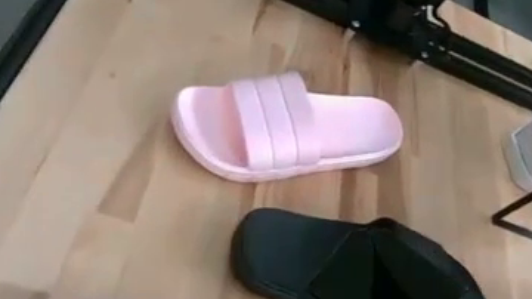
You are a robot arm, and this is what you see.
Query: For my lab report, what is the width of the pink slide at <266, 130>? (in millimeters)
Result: 98 mm
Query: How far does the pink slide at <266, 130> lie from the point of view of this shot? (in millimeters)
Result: 440 mm
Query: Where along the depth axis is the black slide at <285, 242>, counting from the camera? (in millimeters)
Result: 416 mm
